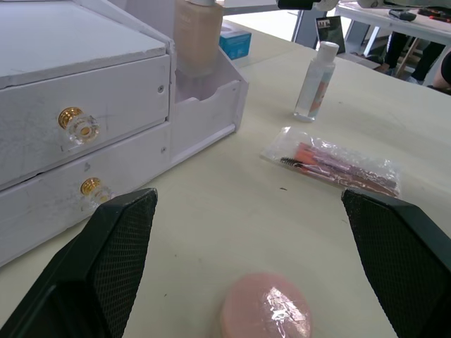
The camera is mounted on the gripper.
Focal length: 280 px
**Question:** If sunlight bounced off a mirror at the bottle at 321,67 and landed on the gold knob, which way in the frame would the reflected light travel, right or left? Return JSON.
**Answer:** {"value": "left"}

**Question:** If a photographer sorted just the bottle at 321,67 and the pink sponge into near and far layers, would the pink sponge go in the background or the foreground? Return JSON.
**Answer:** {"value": "the foreground"}

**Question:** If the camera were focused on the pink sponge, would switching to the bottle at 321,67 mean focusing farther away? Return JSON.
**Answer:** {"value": "yes"}

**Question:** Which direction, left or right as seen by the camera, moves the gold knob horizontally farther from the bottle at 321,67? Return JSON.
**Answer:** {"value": "left"}

